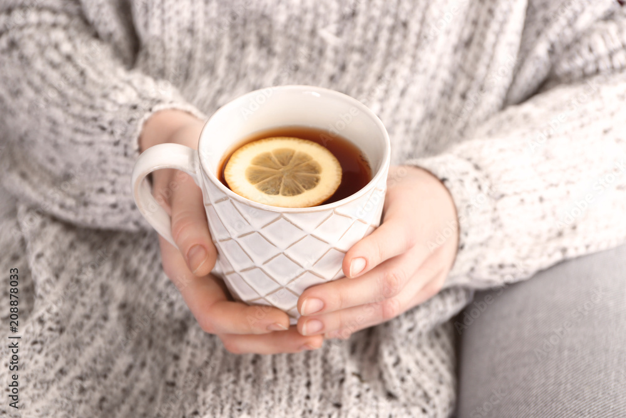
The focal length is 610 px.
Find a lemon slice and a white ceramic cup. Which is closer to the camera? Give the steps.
Lemon slice: at (284, 172), depth ≈ 30.5 cm
White ceramic cup: at (261, 228), depth ≈ 26.0 cm
Comparison: 26.0 < 30.5
Closer: white ceramic cup
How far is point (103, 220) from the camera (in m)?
0.420
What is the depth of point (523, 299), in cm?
38.2
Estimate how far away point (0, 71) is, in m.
0.438
